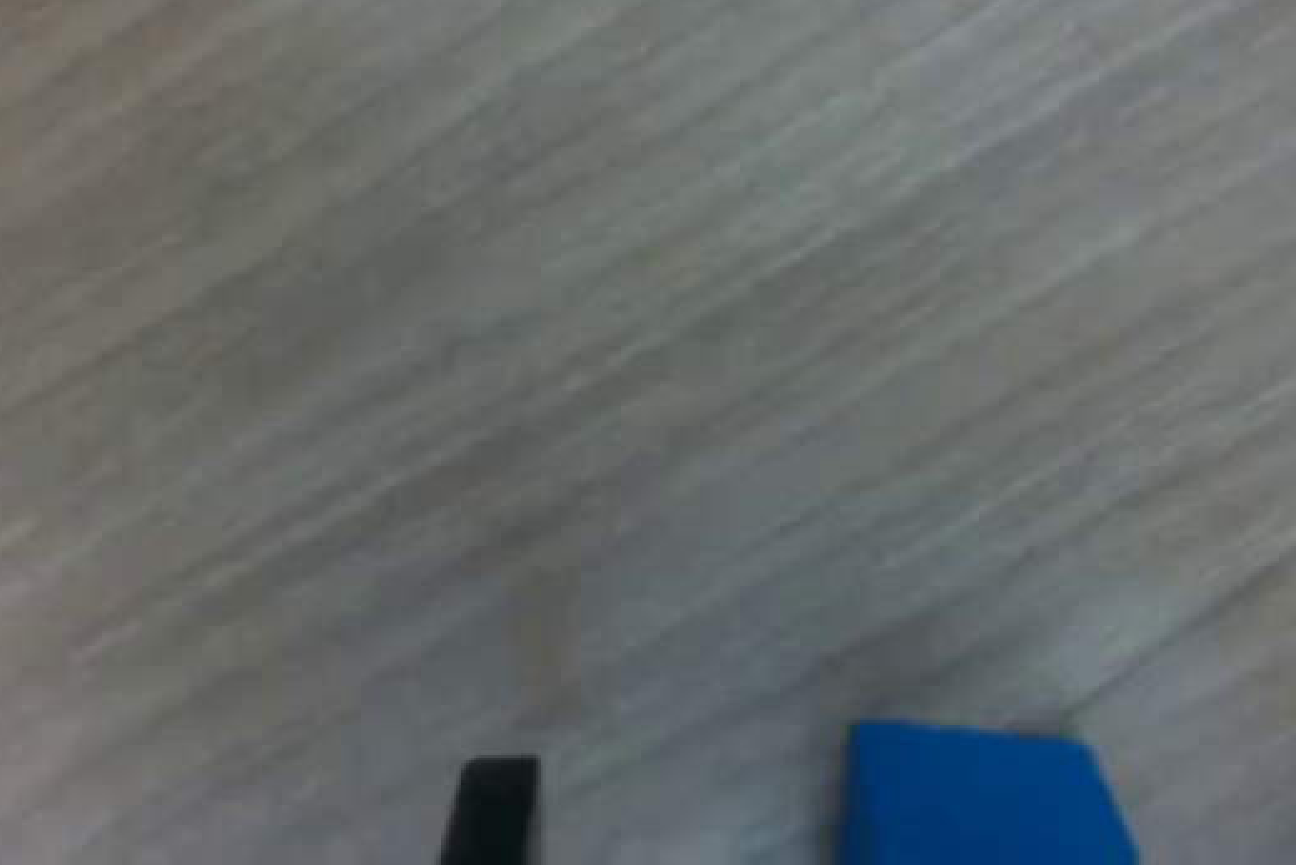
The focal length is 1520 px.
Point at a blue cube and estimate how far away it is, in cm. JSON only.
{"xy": [973, 798], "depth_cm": 15.1}
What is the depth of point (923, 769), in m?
0.156
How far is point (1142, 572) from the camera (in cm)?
15.9
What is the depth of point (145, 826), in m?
0.168
